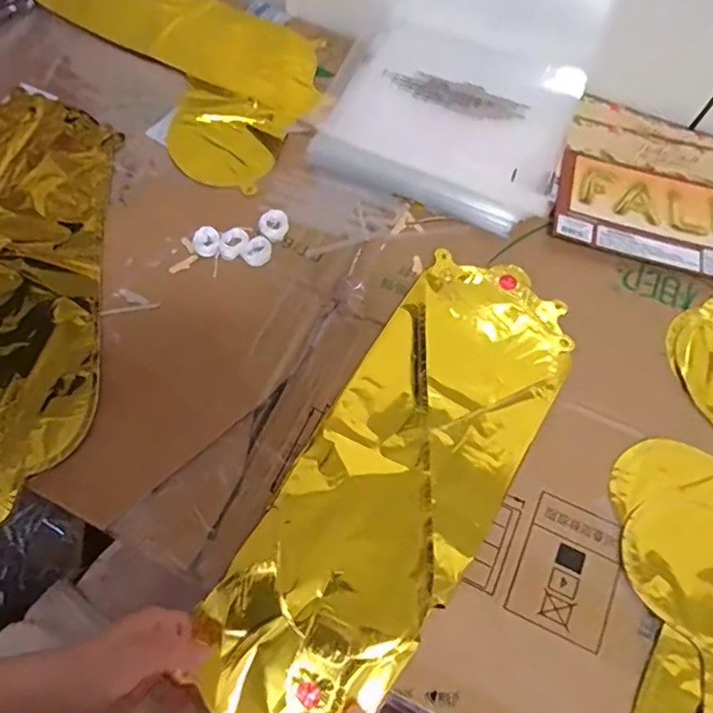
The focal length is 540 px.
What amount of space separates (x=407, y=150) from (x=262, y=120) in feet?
0.50

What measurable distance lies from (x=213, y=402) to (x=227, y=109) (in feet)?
1.07

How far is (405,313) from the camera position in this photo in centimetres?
45.7

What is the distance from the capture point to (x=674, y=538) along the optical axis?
1.301 ft

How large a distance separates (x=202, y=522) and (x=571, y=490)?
0.27 metres

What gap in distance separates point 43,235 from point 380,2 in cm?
44.7

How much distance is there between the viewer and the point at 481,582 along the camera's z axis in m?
0.38

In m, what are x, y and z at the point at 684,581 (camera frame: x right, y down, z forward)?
(0.222, 0.155, 0.382)

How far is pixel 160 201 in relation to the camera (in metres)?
0.50

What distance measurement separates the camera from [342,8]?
0.64 m

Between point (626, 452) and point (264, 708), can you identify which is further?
point (626, 452)

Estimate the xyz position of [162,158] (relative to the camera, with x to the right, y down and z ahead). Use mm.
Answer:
(-192, -194, 527)

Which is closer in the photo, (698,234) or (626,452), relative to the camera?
(626,452)

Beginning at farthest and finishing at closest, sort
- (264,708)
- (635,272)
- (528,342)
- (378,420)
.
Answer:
(635,272) → (528,342) → (378,420) → (264,708)

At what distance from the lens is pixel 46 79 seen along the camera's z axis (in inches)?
22.19

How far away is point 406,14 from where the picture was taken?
0.64 metres

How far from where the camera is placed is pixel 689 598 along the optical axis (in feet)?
1.24

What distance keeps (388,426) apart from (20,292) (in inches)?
12.93

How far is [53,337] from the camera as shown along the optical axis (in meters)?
0.42

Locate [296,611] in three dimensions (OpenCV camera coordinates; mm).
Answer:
(-40, 171, 348)

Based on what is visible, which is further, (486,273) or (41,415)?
(486,273)

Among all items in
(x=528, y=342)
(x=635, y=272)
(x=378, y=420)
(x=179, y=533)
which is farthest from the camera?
(x=635, y=272)

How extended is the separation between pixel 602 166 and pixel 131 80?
19.36 inches
